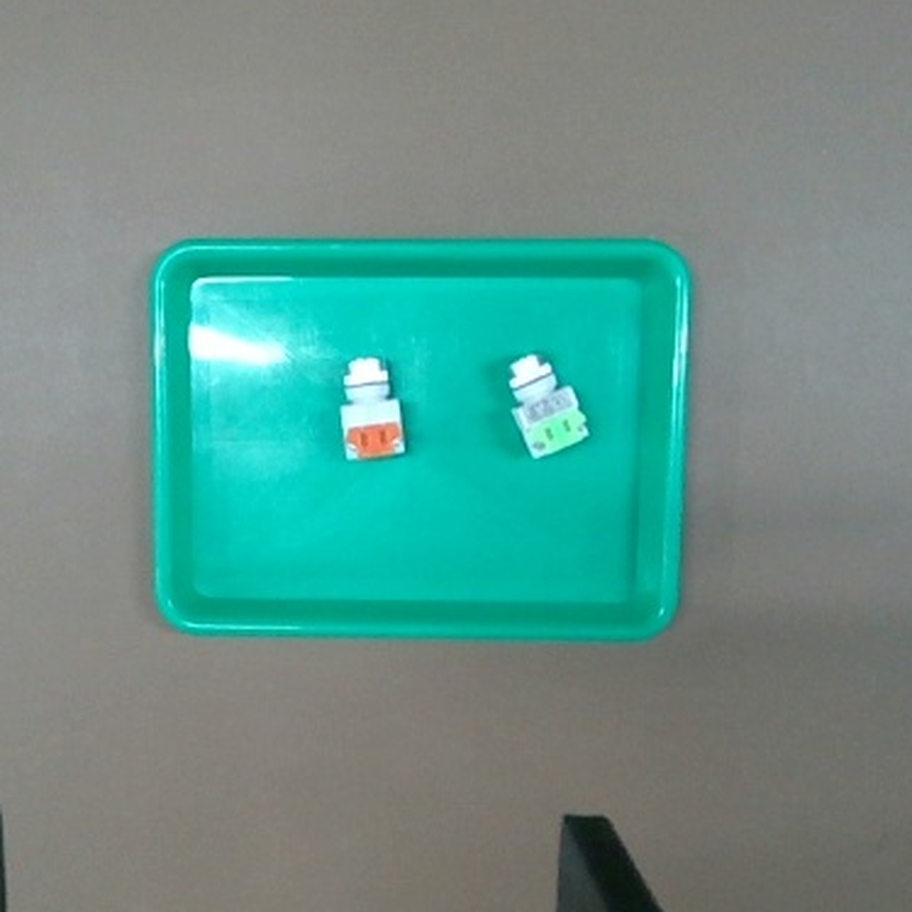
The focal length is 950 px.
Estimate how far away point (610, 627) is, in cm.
60.6
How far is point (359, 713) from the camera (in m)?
0.65
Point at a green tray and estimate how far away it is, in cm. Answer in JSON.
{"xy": [462, 537], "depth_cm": 62.9}
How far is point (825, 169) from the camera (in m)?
0.60
